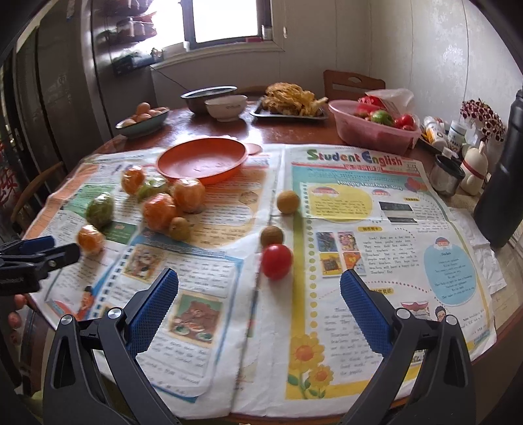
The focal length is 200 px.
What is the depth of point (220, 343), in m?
0.125
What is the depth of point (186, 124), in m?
0.524
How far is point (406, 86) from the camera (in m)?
0.687
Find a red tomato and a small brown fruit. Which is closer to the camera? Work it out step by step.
Red tomato: pixel (276, 262), depth ≈ 15.7 cm
Small brown fruit: pixel (272, 236), depth ≈ 17.9 cm
Compare the depths: 15.7 < 17.9
Closer: red tomato
